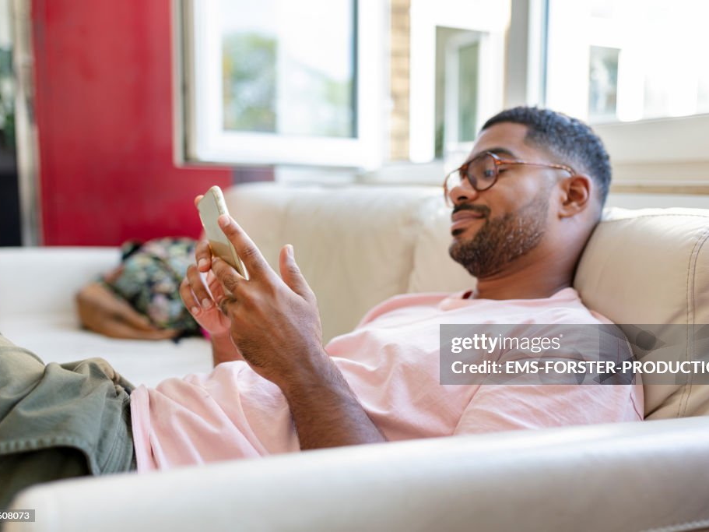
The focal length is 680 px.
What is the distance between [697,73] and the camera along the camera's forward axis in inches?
62.7

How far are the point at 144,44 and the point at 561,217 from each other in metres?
2.50

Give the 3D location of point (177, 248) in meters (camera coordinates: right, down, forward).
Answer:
(-0.67, -0.07, 2.59)

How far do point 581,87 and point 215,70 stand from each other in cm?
141

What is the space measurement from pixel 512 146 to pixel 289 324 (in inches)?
26.6

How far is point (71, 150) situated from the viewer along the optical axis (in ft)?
10.2

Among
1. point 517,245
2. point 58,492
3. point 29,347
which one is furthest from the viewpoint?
point 29,347

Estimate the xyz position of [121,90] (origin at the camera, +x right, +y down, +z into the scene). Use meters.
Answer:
(-1.07, -0.81, 3.14)

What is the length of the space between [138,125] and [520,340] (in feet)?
8.52

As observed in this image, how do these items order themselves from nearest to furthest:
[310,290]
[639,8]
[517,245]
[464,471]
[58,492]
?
1. [58,492]
2. [464,471]
3. [310,290]
4. [517,245]
5. [639,8]

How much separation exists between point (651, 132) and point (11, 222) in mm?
3102

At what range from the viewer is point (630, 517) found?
0.64 metres

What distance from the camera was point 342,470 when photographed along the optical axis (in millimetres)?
568

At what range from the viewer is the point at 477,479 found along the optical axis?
59cm

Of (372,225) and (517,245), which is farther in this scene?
(372,225)

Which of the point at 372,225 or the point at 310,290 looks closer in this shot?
the point at 310,290

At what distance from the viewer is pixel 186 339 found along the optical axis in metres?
2.39

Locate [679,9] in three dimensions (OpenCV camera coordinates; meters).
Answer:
(0.79, -0.63, 1.65)

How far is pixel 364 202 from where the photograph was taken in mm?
1996

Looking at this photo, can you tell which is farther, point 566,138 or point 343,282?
point 343,282

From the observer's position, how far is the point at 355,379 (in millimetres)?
1078

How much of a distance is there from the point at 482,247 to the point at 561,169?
0.22 meters

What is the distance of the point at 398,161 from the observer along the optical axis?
2.95 meters
